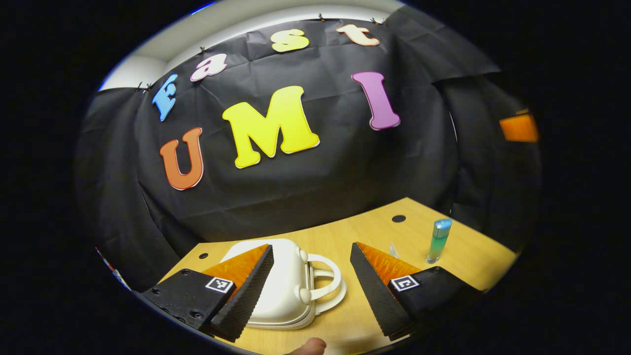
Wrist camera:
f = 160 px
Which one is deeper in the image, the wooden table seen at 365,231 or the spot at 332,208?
Looks like the spot at 332,208.
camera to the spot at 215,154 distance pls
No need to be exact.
Estimated at 52 cm.
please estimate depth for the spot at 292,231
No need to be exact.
The spot at 292,231 sits about 60 cm away.
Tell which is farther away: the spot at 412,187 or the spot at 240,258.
The spot at 412,187 is the more distant one.
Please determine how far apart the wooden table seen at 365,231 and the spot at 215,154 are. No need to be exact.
roughly 65 cm
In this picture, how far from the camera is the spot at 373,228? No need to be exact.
Close to 50 cm.
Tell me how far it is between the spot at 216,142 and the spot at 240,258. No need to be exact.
It comes to 58 cm.
